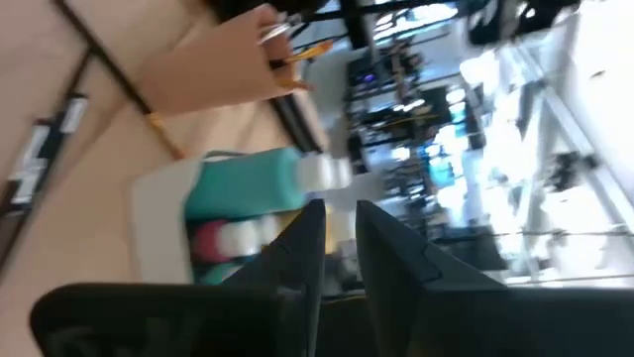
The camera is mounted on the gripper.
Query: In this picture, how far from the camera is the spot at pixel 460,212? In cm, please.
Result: 429.8
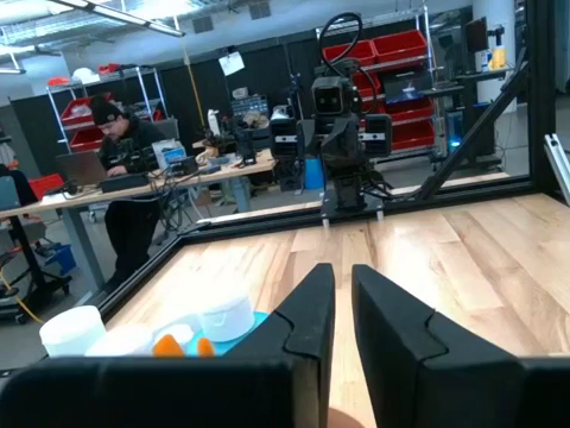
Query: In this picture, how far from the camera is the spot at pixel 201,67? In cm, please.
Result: 463.9
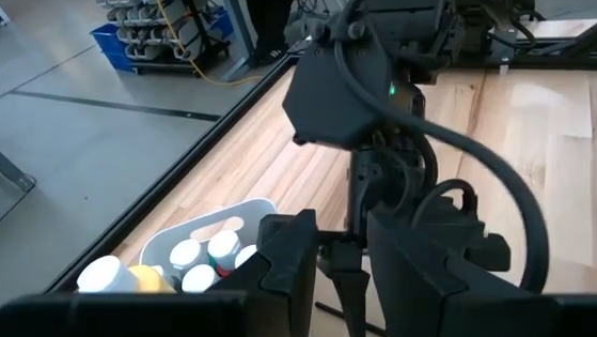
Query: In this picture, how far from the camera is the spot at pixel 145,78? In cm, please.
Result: 334.1
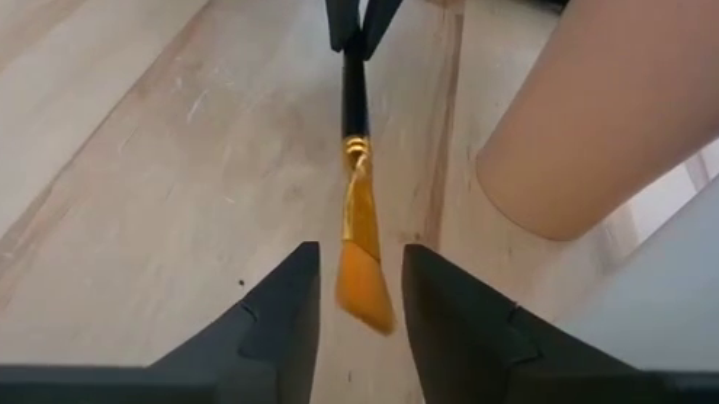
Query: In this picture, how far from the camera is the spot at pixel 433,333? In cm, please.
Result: 8.5
